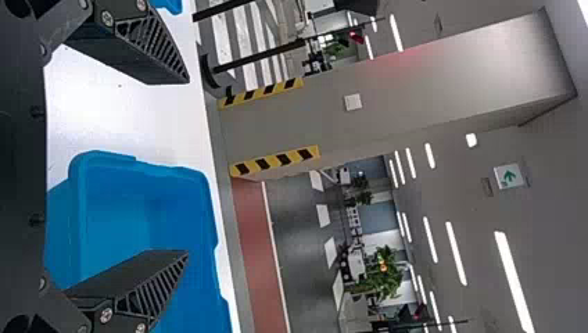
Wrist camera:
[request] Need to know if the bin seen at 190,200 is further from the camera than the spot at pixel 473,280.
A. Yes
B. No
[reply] B.
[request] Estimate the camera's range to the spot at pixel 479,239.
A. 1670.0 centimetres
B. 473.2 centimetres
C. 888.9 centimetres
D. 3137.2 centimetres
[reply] B.
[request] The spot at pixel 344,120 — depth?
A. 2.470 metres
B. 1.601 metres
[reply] A.
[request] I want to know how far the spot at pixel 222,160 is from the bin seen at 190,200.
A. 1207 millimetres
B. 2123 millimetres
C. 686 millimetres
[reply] B.
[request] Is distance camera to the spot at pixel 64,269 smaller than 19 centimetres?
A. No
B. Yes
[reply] A.
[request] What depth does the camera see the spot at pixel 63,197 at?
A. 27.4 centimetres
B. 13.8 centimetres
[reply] A.
